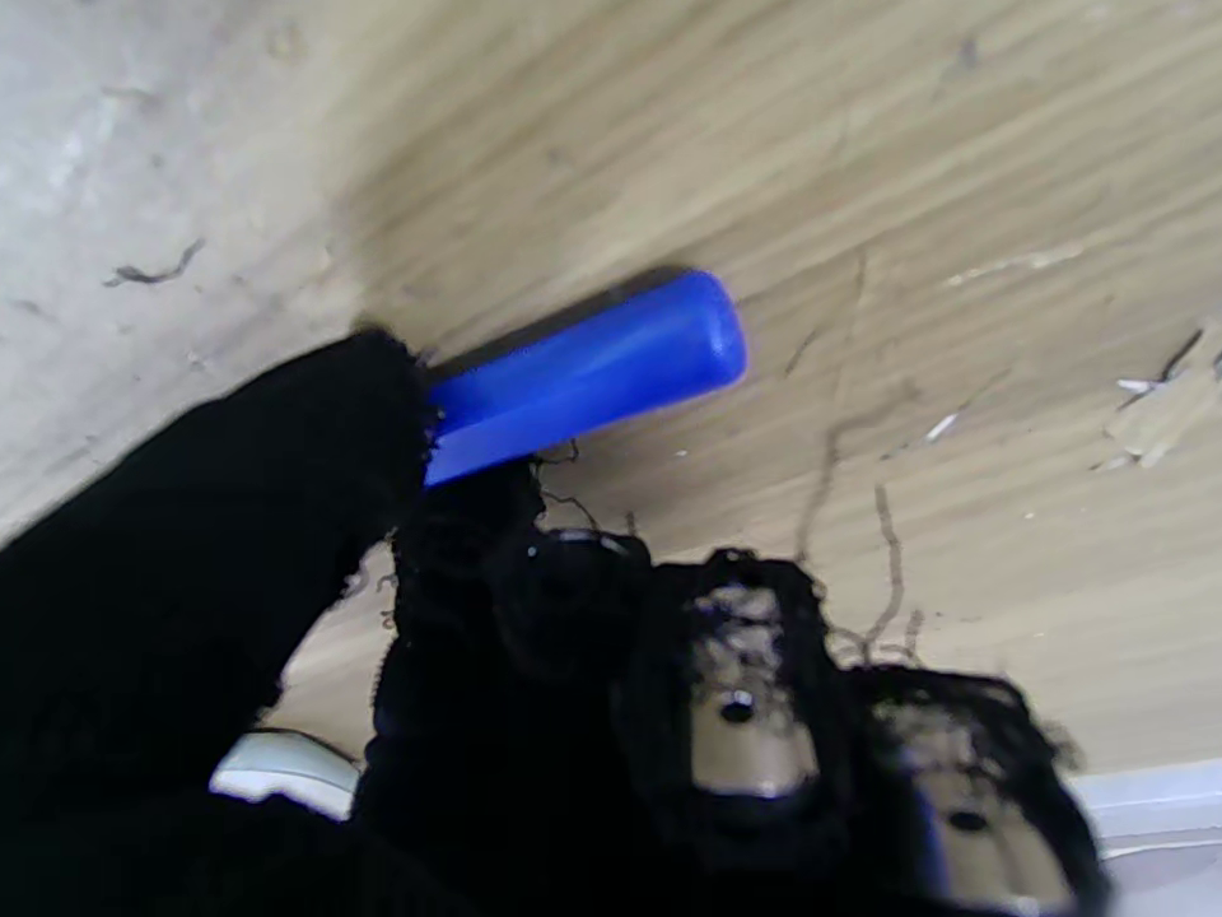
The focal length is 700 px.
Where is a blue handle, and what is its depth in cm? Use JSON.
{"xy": [648, 354], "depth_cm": 8.5}
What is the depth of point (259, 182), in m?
0.076
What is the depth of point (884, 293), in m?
0.089
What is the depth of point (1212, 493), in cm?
13.0
